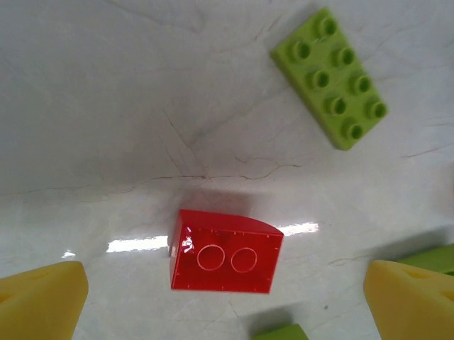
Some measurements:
From the camera's view, is the claim 'the eight-stud lime brick at <316, 58> is not right of the red lego at <223, 253>' mistaken?

Yes

Suppose a robot must pull the eight-stud lime brick at <316, 58>, not push it, so it ends up further off-centre in the image. Which side of the eight-stud lime brick at <316, 58> should the gripper hold, right or left?

Right

